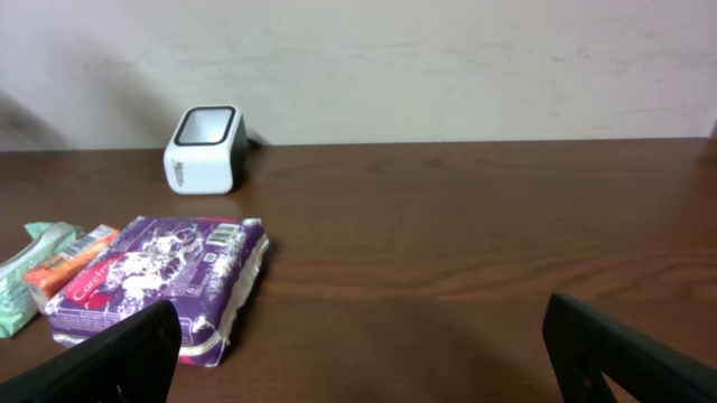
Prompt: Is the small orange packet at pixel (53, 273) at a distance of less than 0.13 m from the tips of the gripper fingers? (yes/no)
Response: No.

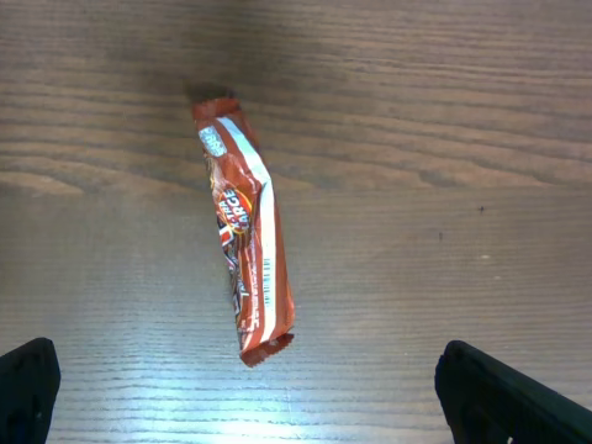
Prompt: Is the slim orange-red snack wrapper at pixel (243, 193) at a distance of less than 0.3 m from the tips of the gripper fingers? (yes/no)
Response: Yes.

